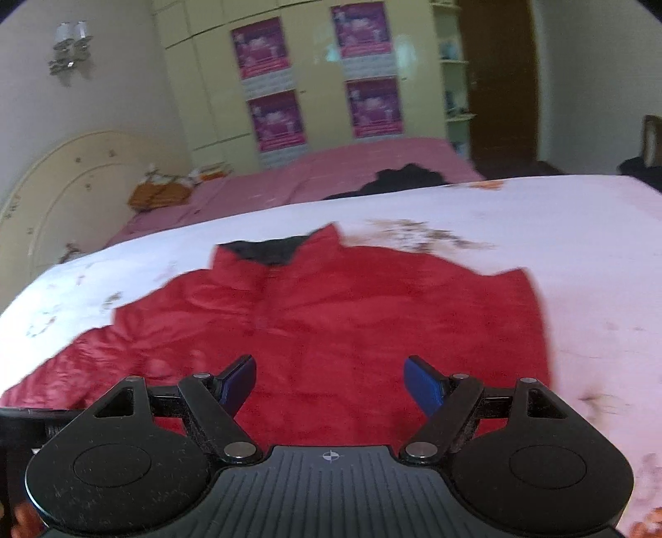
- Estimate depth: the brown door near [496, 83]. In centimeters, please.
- 206.7 centimeters
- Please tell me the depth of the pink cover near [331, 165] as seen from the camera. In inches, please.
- 59.8 inches
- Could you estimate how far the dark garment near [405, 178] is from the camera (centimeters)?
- 101.2 centimeters
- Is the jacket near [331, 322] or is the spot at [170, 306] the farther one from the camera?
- the spot at [170, 306]
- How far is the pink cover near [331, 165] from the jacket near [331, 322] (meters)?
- 1.388 meters
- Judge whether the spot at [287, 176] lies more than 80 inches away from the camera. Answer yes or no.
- no
